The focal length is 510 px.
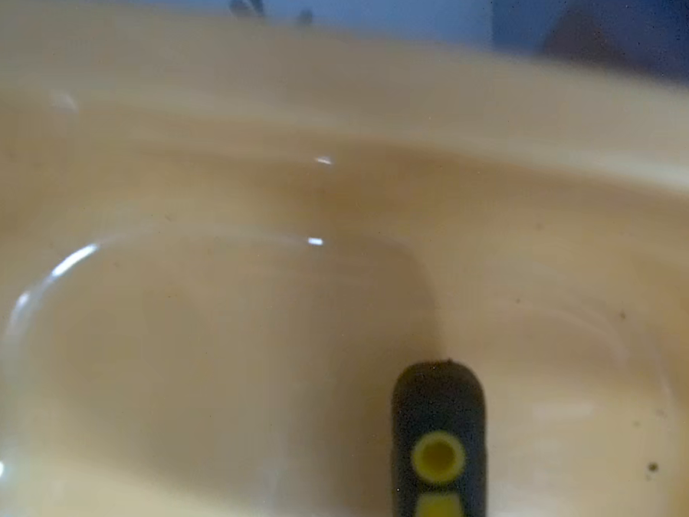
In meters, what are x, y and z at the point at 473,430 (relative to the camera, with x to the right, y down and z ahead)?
(0.022, 0.027, 0.082)

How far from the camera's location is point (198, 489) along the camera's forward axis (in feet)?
0.352

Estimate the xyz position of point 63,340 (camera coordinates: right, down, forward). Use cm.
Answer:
(-5.2, 1.5, 10.8)

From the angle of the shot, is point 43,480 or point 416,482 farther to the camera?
point 43,480

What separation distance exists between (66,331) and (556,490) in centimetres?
10.0

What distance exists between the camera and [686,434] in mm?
90

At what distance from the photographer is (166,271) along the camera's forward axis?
0.104 metres

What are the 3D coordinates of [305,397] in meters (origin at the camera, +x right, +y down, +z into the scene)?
(-0.007, 0.026, 0.103)

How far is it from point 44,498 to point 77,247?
4.9 cm

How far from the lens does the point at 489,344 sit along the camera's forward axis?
96 millimetres

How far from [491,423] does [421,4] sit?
0.074 meters

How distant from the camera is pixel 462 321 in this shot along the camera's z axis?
3.81 inches

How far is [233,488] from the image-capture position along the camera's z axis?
0.349ft

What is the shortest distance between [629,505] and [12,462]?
0.408 ft

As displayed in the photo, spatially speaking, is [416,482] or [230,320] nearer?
[416,482]

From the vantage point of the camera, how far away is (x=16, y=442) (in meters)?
0.112

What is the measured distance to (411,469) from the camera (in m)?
0.083

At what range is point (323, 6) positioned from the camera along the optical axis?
96mm

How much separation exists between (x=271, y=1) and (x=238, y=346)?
5.9 cm
